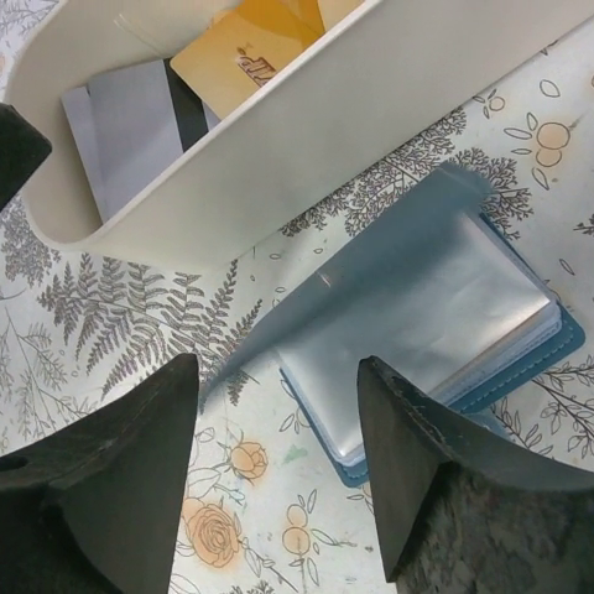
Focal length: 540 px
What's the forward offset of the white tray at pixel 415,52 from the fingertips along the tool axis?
Counting only the direction the gripper points, the white tray at pixel 415,52 is ahead of the jaw tips by 3.2in.
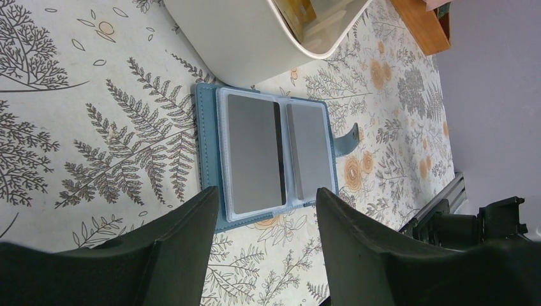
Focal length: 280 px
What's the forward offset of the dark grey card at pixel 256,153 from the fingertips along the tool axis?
Counting only the direction the gripper points, the dark grey card at pixel 256,153 is ahead of the jaw tips by 2.1in.
